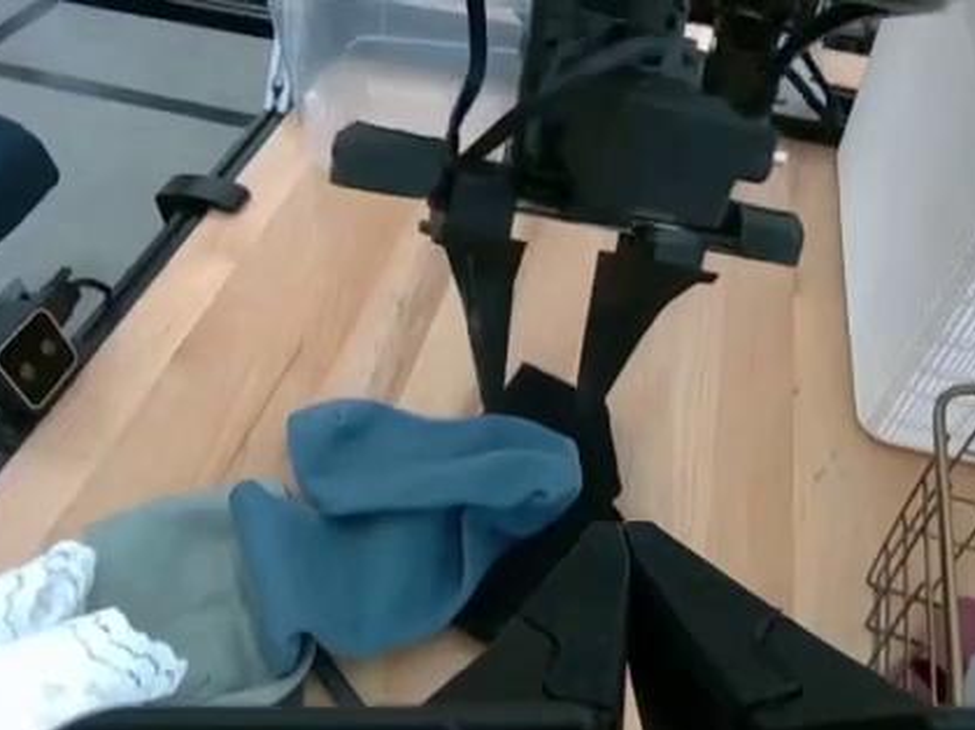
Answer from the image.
Q1. Which edge of the photo, right or left, is the grey-green cloth at [173, 568] farther from?
A1. right

Q2. To push the grey-green cloth at [173, 568] off the farther of the photo's left and right edges, which side of it do I poke, right or left?
A2. left

